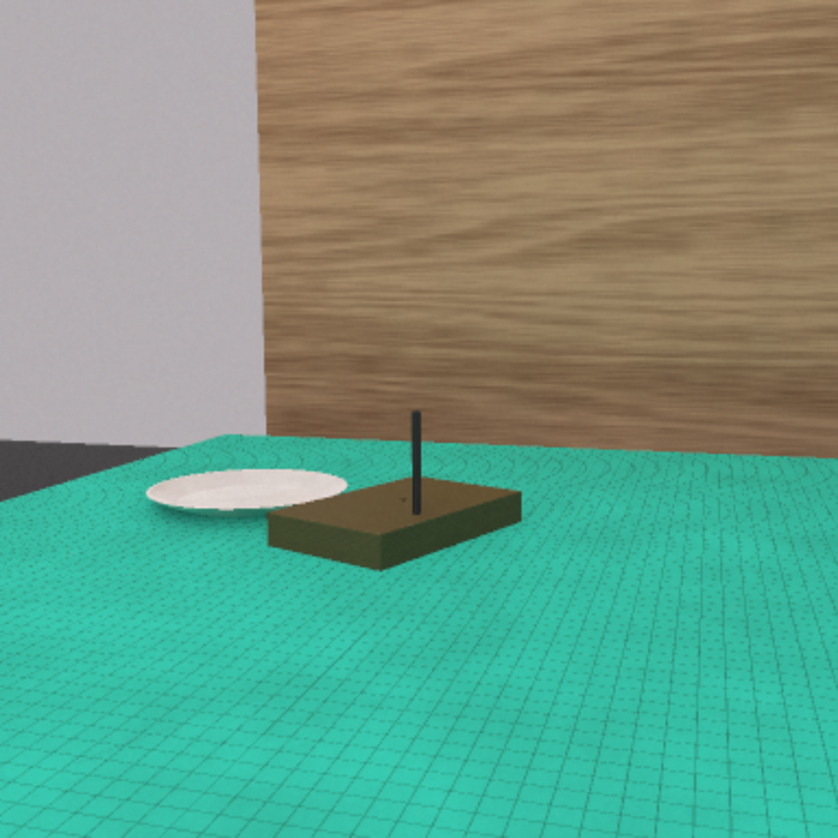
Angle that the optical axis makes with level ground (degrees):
8
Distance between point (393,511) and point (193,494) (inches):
8.6
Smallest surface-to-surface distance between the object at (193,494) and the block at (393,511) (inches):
1.2
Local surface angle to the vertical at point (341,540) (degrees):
1
